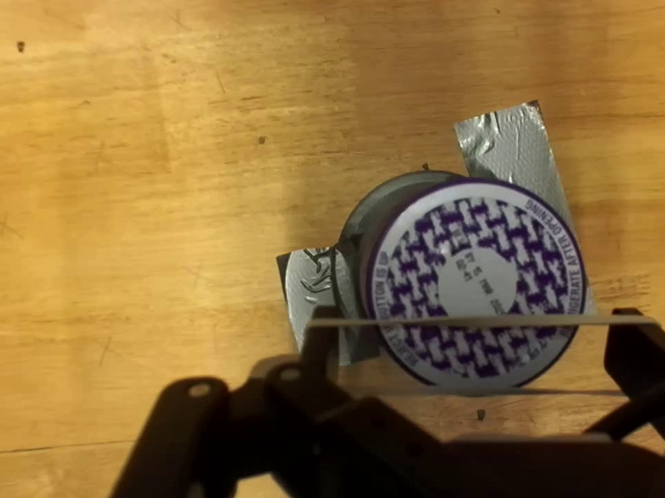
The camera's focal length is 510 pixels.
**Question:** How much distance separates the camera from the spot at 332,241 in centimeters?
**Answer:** 28.3 cm.

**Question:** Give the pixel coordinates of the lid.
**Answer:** 477,277

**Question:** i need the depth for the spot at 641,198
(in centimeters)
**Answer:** 26.4 cm.

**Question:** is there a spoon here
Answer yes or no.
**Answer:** No.

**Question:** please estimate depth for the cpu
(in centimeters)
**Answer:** I don't see the cpu anywhere in the frame.

